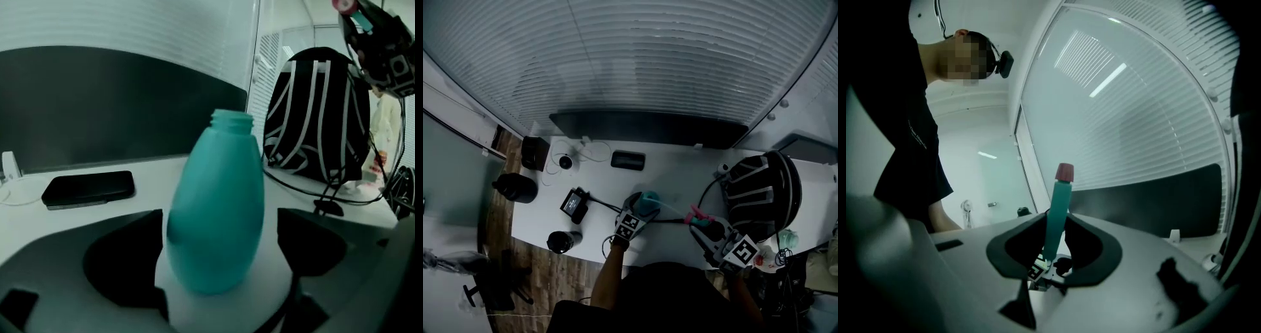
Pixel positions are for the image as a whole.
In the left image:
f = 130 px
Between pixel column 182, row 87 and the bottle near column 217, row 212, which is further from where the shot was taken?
Pixel column 182, row 87.

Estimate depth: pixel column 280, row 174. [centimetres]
35.4 centimetres.

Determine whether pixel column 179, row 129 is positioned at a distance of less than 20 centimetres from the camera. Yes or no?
No.

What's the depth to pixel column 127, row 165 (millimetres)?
286 millimetres.

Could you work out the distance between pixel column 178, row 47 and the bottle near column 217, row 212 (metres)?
0.431 metres.

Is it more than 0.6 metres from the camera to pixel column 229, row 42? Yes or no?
No.

